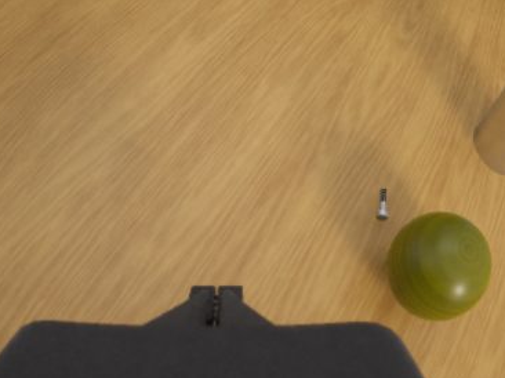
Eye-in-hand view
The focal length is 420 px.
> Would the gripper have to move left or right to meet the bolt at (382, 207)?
right
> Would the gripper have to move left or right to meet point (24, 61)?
left
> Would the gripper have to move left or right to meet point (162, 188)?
left
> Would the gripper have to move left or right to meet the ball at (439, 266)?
right
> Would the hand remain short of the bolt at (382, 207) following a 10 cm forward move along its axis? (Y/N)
N
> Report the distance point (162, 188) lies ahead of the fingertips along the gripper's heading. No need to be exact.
7 cm
